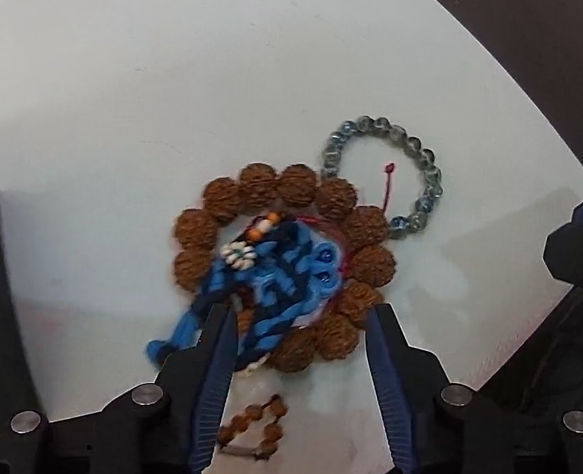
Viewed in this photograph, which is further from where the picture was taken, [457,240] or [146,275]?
[457,240]

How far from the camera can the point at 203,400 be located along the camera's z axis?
8.3 centimetres

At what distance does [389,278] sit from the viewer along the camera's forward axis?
17.0cm

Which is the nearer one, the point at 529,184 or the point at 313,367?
the point at 313,367

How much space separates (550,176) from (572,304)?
0.162m

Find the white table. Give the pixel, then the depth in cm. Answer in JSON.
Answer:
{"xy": [161, 62], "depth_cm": 20.9}

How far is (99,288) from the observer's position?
0.165 meters

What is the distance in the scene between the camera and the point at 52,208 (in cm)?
17.3

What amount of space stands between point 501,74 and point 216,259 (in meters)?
0.222

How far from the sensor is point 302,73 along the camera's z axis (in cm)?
21.9

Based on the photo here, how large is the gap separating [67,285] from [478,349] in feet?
0.616

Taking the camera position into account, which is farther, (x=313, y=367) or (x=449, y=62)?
(x=449, y=62)

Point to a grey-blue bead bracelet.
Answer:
(385, 170)

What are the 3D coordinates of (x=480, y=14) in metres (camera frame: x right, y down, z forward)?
(0.319, -0.368, 0.576)

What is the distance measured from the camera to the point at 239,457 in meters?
0.150

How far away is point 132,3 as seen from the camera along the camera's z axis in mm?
221

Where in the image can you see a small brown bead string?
(256, 422)

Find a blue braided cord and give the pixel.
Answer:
[276,286]

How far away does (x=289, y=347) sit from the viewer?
0.151 metres

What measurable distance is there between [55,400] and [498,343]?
0.658 feet

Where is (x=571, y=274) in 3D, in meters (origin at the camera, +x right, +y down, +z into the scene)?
(0.089, 0.013, 0.112)

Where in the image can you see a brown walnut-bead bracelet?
(296, 184)
